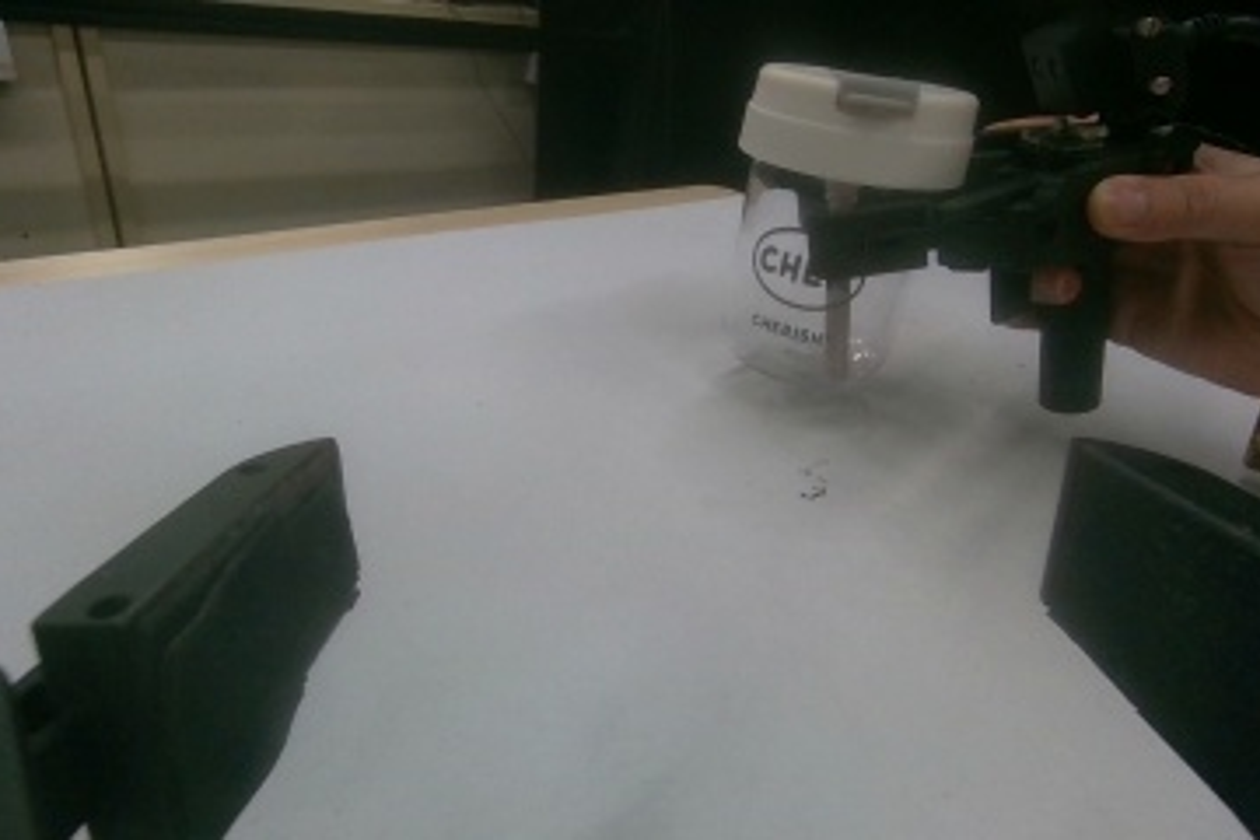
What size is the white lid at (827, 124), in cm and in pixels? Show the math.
True size ≈ 7.6 cm
Endpoints: (751, 113), (969, 145)
Size in pixels = √((969 − 751)² + (145 − 113)²) = 220 px
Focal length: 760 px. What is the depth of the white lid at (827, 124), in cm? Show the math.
Depth = focal length × true size / size in pixels = 760 × 7.6 / 220 = 26.3 cm
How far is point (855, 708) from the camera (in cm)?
18.9
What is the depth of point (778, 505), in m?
0.263
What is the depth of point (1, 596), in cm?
18.8
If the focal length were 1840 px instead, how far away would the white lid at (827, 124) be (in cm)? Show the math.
Depth = focal length × true size / size in pixels = 1840 × 7.6 / 220 = 63.6 cm
